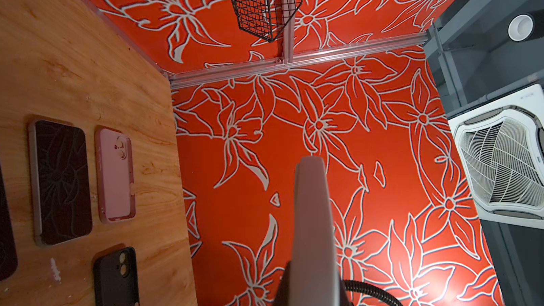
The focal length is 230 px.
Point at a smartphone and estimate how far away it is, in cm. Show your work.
Location: (57, 141)
Opposite edges: (56, 121), (64, 241)
Apparent size = √((64 - 56)² + (241 - 121)²) = 120 px
Physical size ≈ 14.7 cm
Distance from the camera = focal length × physical size / apparent size = 230 × 14.7 / 120 = 28.2 cm
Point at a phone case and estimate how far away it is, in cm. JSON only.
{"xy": [116, 286], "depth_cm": 35.7}
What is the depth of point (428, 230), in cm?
77.6
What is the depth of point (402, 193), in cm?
79.0
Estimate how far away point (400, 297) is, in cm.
73.5
